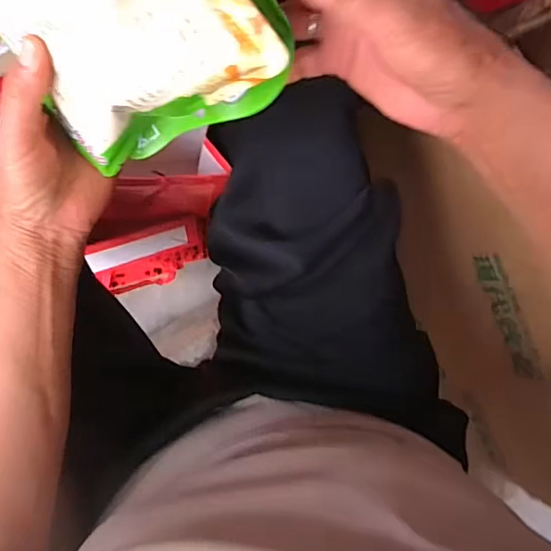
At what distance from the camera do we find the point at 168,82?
213mm

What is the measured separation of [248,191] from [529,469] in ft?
1.76

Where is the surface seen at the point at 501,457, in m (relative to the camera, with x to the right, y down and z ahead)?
(0.282, 0.232, 0.744)

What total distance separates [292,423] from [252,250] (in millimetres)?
129

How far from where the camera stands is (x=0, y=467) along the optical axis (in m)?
0.29

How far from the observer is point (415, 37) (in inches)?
9.11

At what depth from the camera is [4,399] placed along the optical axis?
283 mm

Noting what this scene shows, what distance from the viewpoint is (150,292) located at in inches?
31.72

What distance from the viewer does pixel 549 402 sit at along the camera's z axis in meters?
0.61

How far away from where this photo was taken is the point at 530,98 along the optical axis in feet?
0.85

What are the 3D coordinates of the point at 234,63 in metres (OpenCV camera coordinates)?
(-0.019, -0.091, 0.205)

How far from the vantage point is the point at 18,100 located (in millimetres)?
229

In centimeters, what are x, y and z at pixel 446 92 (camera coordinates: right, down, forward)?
(8.0, -9.2, 25.5)

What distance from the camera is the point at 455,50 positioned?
236 mm
